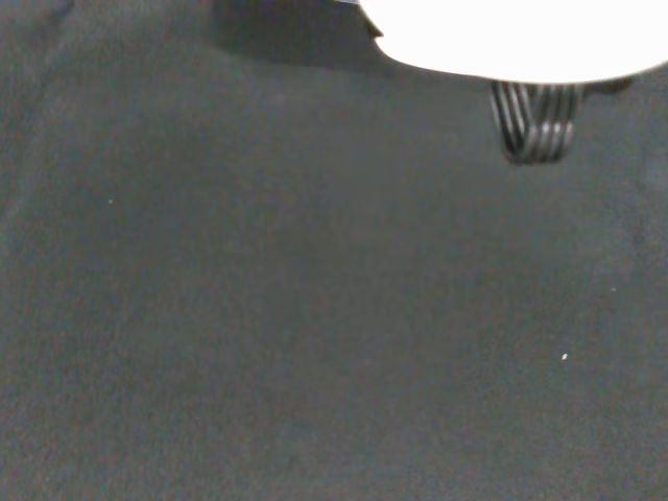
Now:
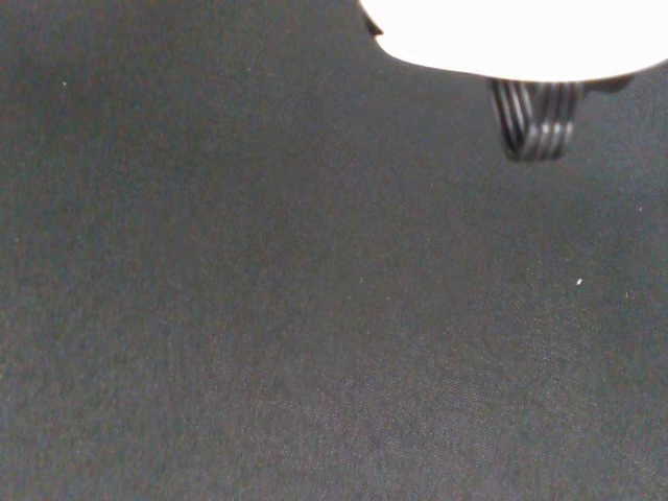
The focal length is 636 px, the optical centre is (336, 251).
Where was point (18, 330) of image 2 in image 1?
[59, 415]
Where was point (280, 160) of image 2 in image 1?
[292, 256]
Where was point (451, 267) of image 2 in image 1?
[447, 346]
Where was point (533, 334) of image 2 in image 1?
[528, 407]
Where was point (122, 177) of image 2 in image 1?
[157, 276]
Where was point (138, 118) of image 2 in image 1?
[172, 226]
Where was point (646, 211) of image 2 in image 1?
[619, 291]
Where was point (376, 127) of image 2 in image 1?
[375, 226]
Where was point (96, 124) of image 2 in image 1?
[136, 232]
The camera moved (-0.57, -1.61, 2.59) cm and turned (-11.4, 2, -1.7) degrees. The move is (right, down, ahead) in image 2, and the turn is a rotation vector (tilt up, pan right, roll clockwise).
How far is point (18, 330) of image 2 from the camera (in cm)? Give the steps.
Match in image 1: (59, 415)
Lens distortion: small
Corrected for the turn = (59, 415) rotated by (11.4, -2, 1.7) degrees = (38, 278)
Parallax in y = 278 - 330 = -52 px
Pixels from centre = 278 - 251 = 27 px
Depth = (focal length * move down - pixels from centre * move ahead) / parallax = (636 * (-1.61) - 27 * 2.59) / (-52) = (-1023.96 - 69.93) / (-52) = -1093.89 / (-52) = 21.0 cm
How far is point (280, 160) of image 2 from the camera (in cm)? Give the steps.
Match in image 1: (292, 256)
Lens distortion: small
Corrected for the turn = (292, 256) rotated by (11.4, -2, 1.7) degrees = (270, 126)
Parallax in y = 126 - 160 = -34 px
Pixels from centre = 126 - 251 = -125 px
Depth = (focal length * move down - pixels from centre * move ahead) / parallax = (636 * (-1.61) - (-125) * 2.59) / (-34) = (-1023.96 - (-323.75)) / (-34) = -700.21 / (-34) = 20.6 cm
